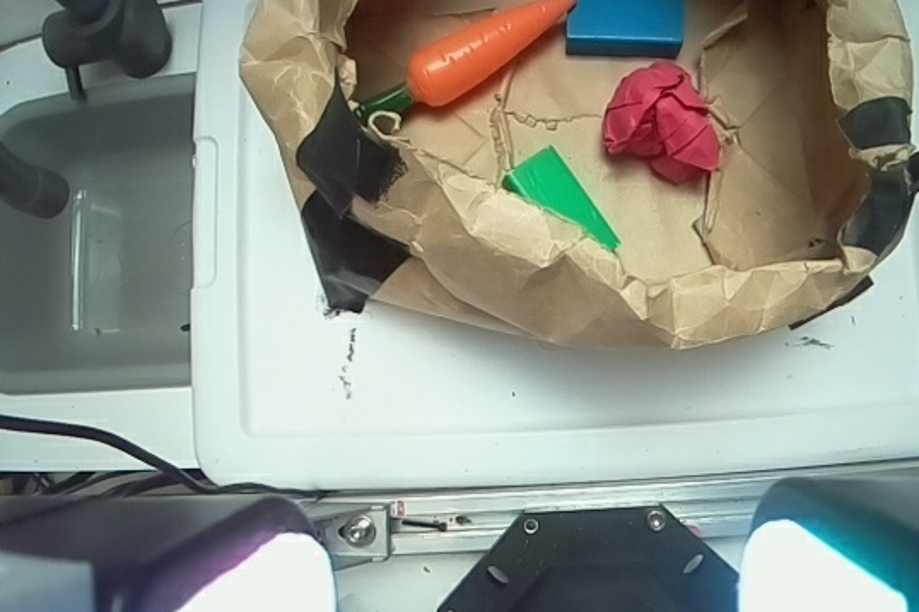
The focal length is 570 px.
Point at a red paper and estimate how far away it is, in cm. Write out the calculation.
Pixel: (655, 118)
Endpoints: (604, 145), (707, 107)
Span in the image = √((707 - 604)² + (145 - 107)²) = 110 px
True span ≈ 5.2 cm
Depth = focal length × true span / span in the image = 570 × 5.2 / 110 = 26.9 cm
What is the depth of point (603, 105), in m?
0.298
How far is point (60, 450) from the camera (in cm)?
32.4
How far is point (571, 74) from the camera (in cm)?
30.0
